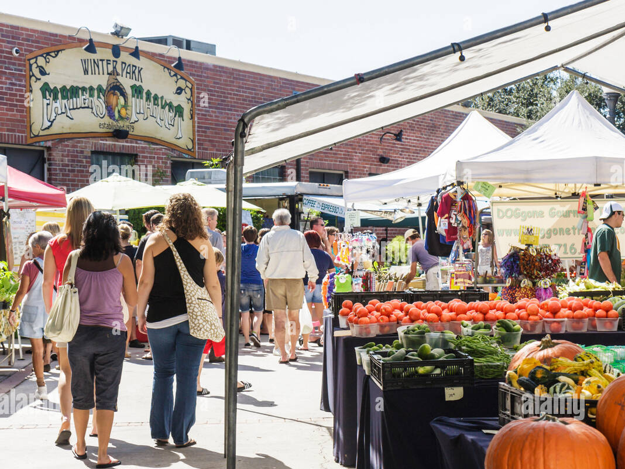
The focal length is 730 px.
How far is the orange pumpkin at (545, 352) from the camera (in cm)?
381.4
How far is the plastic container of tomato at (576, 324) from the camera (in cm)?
627.7
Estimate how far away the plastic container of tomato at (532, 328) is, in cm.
615.2
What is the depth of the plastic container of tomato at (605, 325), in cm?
628.5
